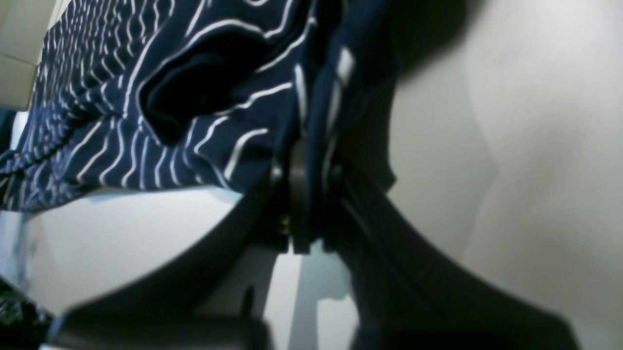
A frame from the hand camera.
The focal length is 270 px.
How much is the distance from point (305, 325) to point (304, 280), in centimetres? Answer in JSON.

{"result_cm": 2.2}

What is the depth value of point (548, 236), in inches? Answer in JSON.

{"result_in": 3.7}

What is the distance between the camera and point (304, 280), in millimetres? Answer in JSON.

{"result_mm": 140}

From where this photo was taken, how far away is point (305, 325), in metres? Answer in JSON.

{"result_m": 0.136}

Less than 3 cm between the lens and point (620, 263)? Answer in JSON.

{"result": false}

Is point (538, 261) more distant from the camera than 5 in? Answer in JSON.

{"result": false}

